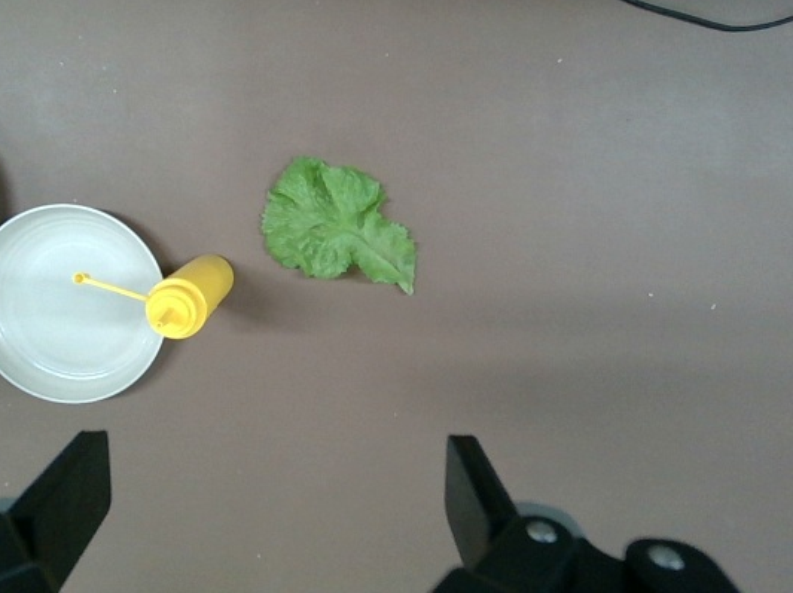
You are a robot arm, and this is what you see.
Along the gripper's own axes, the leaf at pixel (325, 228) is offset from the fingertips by 0.7 inches to the right, 1.0 inches up and 15.7 inches forward.
